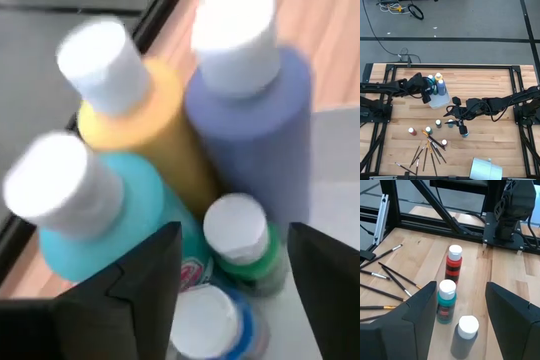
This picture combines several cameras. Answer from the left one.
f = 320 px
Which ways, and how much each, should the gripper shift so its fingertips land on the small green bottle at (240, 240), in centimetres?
Right 0.3 centimeters / down 1.0 centimeters / forward 1.7 centimeters.
